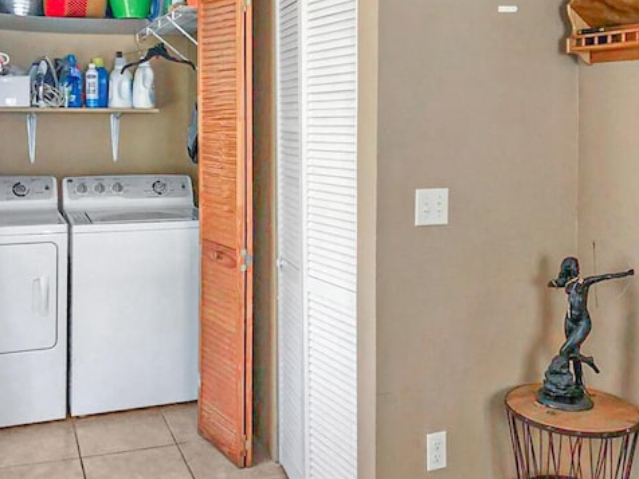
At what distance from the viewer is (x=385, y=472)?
247cm

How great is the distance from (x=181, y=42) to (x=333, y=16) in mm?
2195

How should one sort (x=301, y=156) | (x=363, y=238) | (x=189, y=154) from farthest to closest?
(x=189, y=154) → (x=301, y=156) → (x=363, y=238)

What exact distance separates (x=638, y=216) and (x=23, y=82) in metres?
3.08

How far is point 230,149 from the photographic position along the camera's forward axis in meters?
3.34

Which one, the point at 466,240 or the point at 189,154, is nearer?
the point at 466,240

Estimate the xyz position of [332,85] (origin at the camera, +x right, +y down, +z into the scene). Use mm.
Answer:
(40, -489, 2697)

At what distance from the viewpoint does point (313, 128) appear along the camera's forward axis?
2.85 m

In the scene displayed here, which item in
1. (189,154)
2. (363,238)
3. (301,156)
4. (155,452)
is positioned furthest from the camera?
(189,154)

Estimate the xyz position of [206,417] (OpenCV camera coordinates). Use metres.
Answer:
(-0.49, 0.78, 3.69)

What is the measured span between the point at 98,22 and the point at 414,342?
2703 millimetres

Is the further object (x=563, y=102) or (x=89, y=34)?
(x=89, y=34)

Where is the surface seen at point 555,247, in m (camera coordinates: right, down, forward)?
(0.74, 0.03, 2.66)

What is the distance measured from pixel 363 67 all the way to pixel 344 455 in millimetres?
1219

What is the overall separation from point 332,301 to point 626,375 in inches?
36.6

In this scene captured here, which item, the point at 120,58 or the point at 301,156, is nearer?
the point at 301,156

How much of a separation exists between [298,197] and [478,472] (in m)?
1.12

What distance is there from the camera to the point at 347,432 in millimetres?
2705

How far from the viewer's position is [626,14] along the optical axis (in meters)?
2.33

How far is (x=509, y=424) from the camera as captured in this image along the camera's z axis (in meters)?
2.60

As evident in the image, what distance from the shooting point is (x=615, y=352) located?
2.54 m

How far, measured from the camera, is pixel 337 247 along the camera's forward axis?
2722mm

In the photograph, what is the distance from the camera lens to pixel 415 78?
242cm
